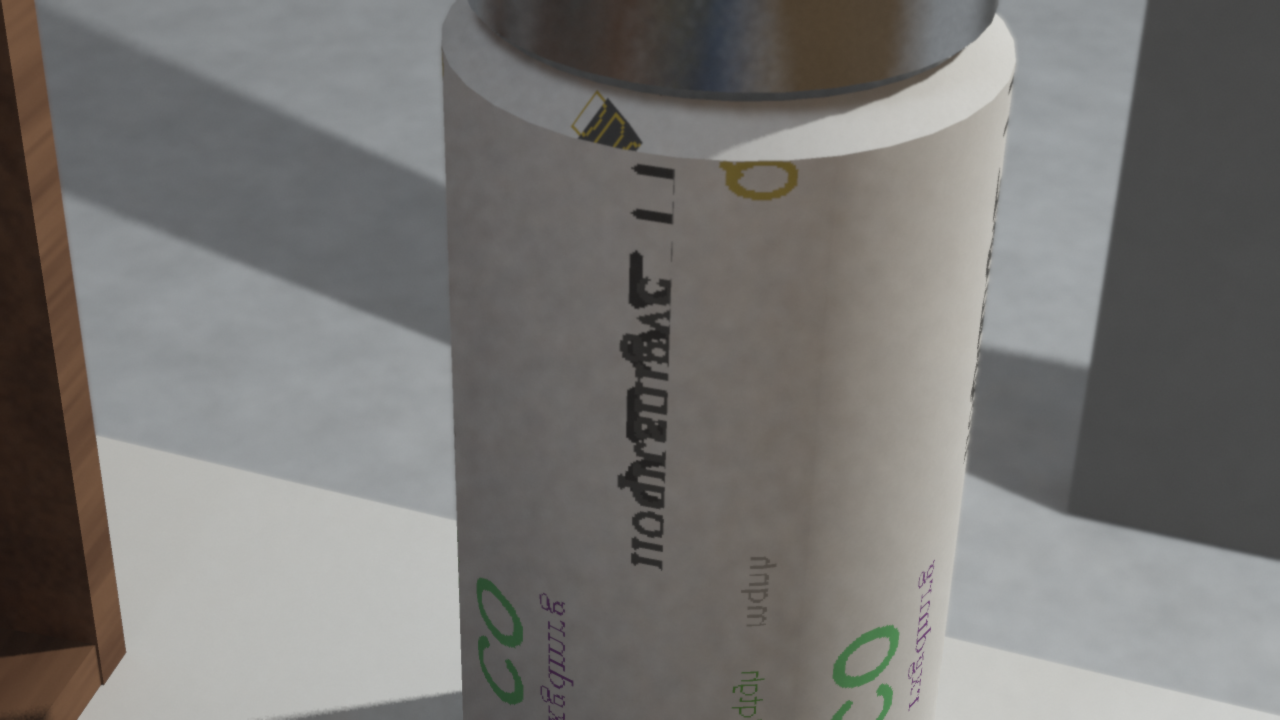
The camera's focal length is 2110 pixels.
1. what is distance of the surface at (759, 590) to the camera
I need it in millimetres. Use a full sentence.
From where the picture was taken, the surface at (759, 590) is about 268 mm away.
2. Estimate the distance between the camera and the surface at (584, 705). I need it in millimetres. Use a full sentence.
From where the picture was taken, the surface at (584, 705) is about 283 mm away.
3. Distance of the surface at (878, 691) from camera < 500 mm? (yes/no)
yes
4. What distance is the surface at (457, 179) from the camera at? I need it in millimetres. Use a full sentence.
Along the camera's viewing axis, the surface at (457, 179) is 262 mm out.
5. i need the depth for the surface at (856, 457)
I need it in millimetres. Use a full sentence.
Along the camera's viewing axis, the surface at (856, 457) is 262 mm out.
